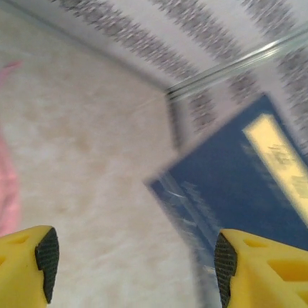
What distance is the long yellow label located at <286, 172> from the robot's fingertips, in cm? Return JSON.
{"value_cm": 15.5}
